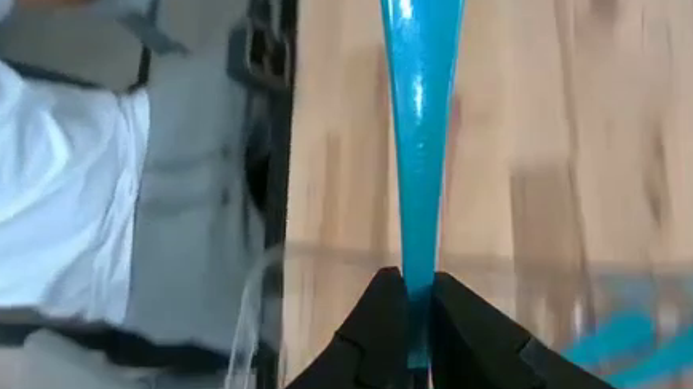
Camera distance of the teal handle near 415,290? Tell me briefly.
Answer:
Depth: 0.092 metres.
For the white shirt near 2,155 and the surface at 652,267, whose distance to the camera is larger? Tell me briefly.
Answer:
The white shirt near 2,155 lies farther out.
Who is nearer to the camera, the surface at 291,141 or the surface at 559,314? Tell me briefly.
Answer:
Should be the surface at 559,314.
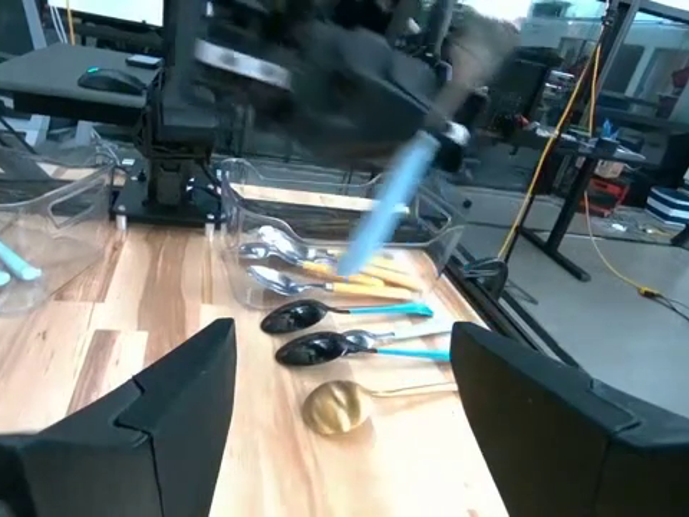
Camera distance of the surface at 563,262? Tell me briefly.
Answer:
Depth: 3.198 metres.
For the surface at 369,487 and the surface at 663,236, whose distance to the camera is larger? Tell me briefly.
Answer:
The surface at 663,236 lies farther out.
Who is nearer to the camera, the surface at 194,191 or the surface at 557,62? Tell me briefly.
Answer:
Should be the surface at 194,191.
